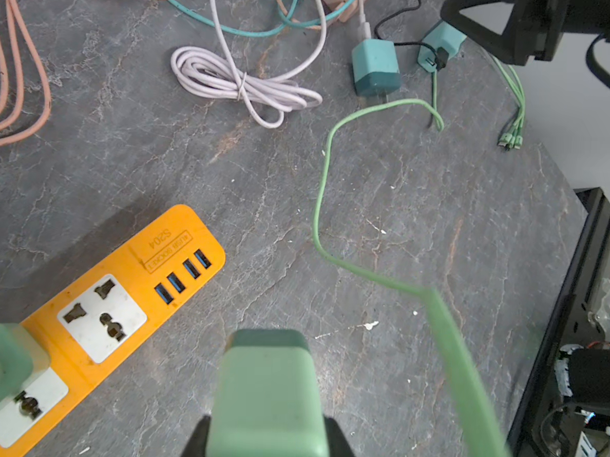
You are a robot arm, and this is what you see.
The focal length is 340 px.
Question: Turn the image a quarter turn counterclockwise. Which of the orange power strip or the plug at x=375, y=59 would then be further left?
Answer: the plug

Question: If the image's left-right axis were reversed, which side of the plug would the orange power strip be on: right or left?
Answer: right

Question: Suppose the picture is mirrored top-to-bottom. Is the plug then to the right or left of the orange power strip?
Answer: right

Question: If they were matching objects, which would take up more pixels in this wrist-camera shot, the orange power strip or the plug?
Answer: the orange power strip

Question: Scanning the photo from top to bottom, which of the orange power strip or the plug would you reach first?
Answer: the plug

